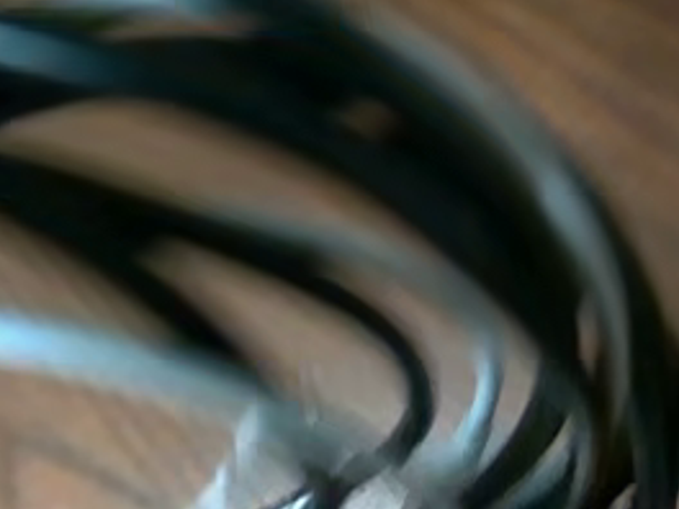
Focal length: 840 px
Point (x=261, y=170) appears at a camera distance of 328 millimeters.
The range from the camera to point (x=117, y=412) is 336 millimeters.
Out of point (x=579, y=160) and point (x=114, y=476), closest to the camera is point (x=579, y=160).
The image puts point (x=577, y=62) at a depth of 276 millimeters.
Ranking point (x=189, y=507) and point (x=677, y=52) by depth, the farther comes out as point (x=189, y=507).
